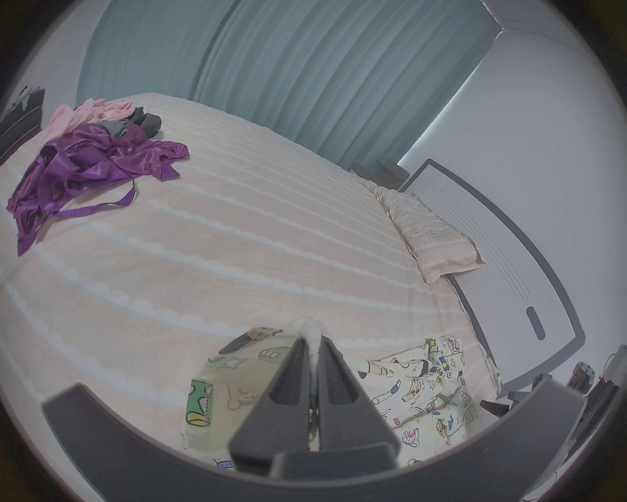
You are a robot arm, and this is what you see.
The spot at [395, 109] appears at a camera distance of 1053 millimeters.
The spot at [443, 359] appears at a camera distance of 264 millimeters.
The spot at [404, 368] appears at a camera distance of 212 millimeters.
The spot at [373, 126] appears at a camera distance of 1168 millimeters.
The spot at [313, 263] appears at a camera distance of 307 millimeters.
